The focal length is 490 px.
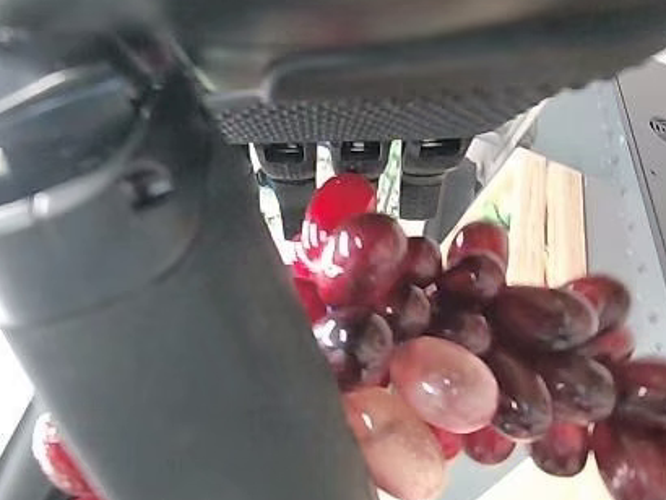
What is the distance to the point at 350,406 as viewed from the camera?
96mm

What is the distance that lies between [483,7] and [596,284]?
10.2cm

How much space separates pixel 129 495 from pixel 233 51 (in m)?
0.056

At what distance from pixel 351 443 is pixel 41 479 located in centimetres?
16.5

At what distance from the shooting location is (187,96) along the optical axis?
5.5 centimetres

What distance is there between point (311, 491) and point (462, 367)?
0.139 ft

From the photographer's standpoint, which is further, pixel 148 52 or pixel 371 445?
pixel 371 445

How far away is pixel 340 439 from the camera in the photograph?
7.4 centimetres

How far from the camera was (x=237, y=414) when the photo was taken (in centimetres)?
6.1

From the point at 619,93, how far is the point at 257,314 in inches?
41.21

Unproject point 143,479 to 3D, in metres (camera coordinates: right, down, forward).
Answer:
(-0.024, 0.029, 0.060)

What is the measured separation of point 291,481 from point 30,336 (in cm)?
3.9

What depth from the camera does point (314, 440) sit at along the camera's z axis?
6.9 centimetres

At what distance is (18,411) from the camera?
0.192m

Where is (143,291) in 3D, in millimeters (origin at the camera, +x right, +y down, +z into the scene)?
(-21, 4, 53)

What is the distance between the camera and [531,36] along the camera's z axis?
0.167ft

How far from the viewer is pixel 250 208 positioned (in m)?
0.062

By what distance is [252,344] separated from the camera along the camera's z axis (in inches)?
2.42

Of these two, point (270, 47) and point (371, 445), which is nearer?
point (270, 47)

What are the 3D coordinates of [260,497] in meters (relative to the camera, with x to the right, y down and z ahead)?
(-0.010, 0.034, 0.066)
